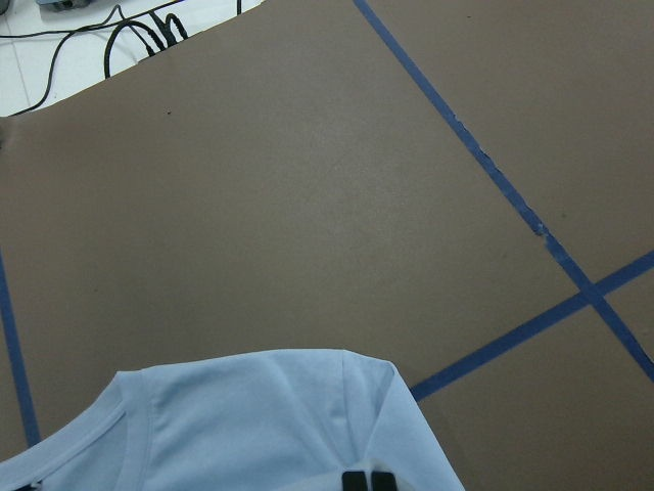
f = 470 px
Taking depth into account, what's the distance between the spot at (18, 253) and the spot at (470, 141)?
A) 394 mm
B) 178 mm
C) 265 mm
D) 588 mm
A
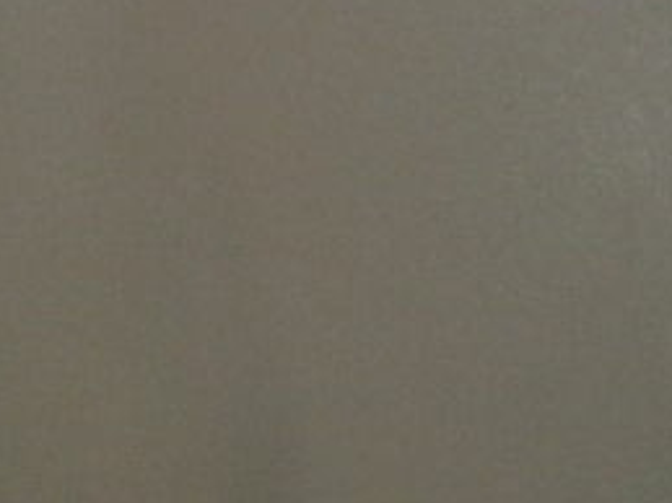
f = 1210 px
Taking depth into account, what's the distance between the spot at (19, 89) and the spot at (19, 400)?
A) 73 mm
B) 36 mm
A
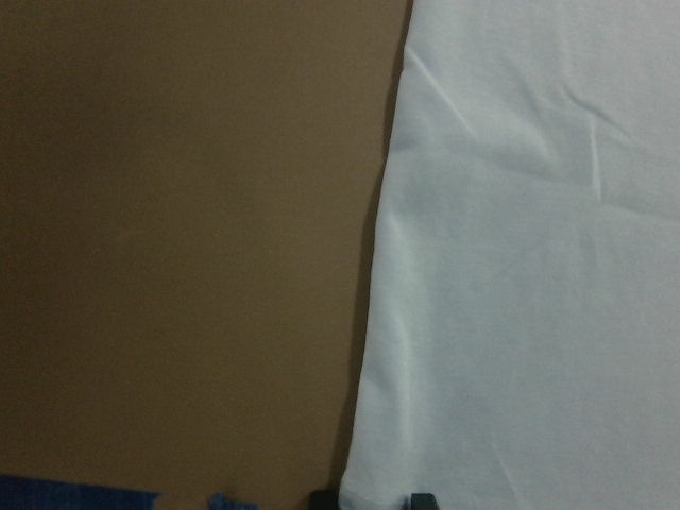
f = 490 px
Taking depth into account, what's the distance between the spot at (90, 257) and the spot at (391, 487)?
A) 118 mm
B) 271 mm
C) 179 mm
A
